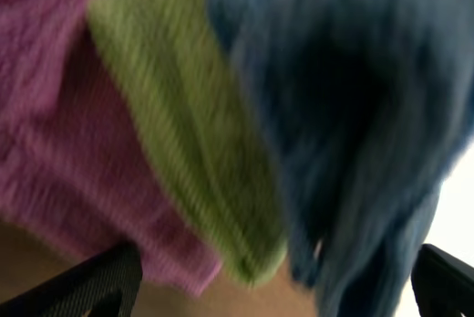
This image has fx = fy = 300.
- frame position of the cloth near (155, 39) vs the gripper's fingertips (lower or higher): higher
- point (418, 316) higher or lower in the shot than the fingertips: lower
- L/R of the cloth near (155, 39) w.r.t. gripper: left
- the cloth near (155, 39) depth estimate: 2.8 inches
